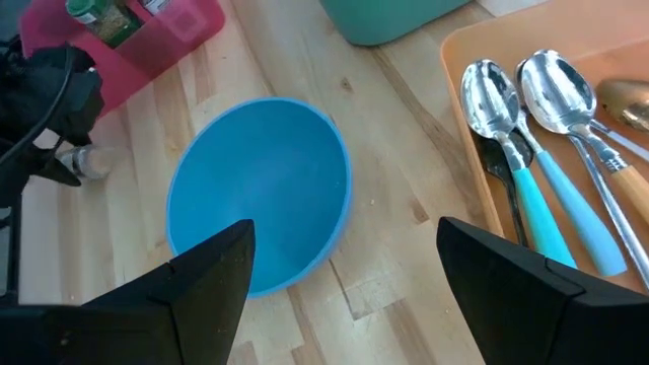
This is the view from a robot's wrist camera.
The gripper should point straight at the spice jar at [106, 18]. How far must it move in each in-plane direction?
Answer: 9.7in to the left, then 3.7in up
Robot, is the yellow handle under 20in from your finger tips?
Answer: Yes
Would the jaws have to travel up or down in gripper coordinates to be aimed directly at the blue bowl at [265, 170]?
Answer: Down
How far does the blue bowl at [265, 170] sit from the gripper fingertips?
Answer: 8.2in
